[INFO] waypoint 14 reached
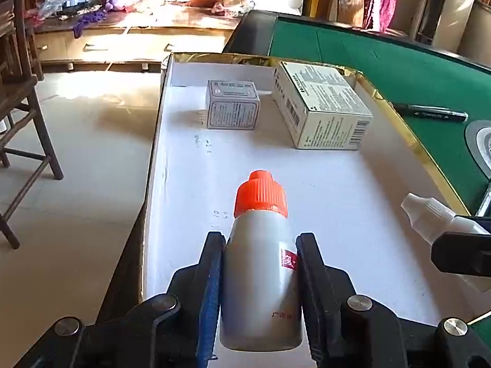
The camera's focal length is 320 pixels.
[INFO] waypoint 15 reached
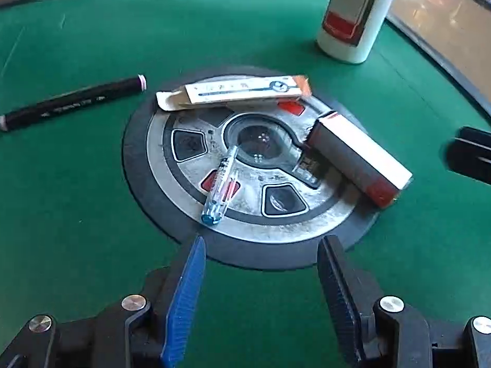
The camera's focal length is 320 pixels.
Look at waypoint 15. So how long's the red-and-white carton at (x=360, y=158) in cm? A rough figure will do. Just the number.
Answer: 9
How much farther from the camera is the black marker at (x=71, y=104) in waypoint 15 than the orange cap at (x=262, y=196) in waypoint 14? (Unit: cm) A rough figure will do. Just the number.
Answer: 14
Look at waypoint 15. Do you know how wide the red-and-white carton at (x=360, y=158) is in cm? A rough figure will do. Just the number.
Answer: 4
